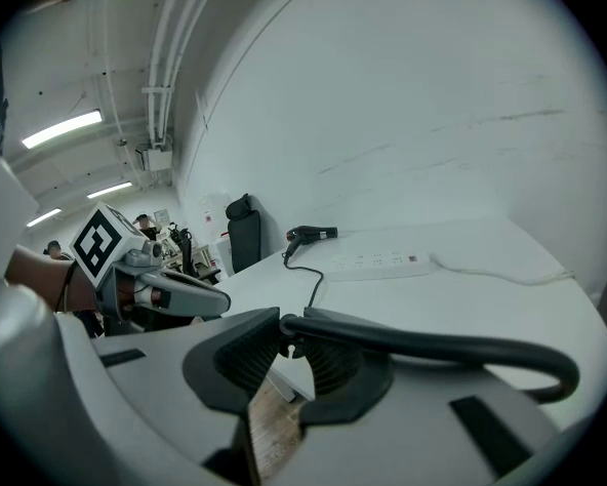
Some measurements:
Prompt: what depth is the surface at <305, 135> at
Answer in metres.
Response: From the viewpoint of this photo, the surface at <305, 135> is 0.66 m away.

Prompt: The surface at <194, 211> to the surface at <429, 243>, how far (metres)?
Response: The straight-line distance between the surface at <194, 211> and the surface at <429, 243> is 3.66 m.

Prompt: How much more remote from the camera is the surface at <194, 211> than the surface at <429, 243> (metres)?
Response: The difference in camera distance, the surface at <194, 211> minus the surface at <429, 243>, is 2.45 m.

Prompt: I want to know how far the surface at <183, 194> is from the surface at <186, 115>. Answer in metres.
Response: A string stretched from the surface at <183, 194> to the surface at <186, 115> would measure 2.18 m.

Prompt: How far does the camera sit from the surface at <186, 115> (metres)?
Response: The surface at <186, 115> is at a depth of 1.64 m.

